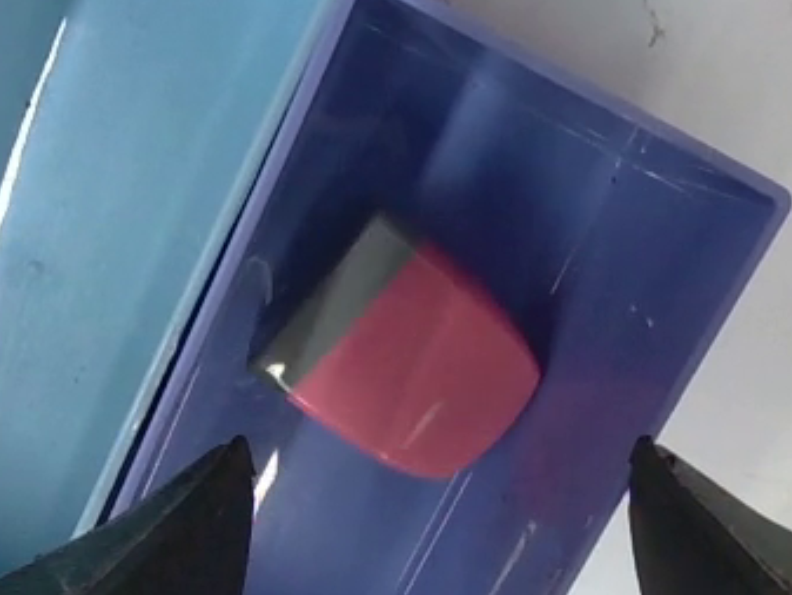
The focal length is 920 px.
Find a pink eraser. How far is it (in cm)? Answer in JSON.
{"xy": [407, 360], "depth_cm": 18.7}
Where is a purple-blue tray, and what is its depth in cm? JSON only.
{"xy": [619, 243], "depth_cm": 19.1}
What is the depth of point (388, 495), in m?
0.221
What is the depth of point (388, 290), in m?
0.183
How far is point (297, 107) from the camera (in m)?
0.127
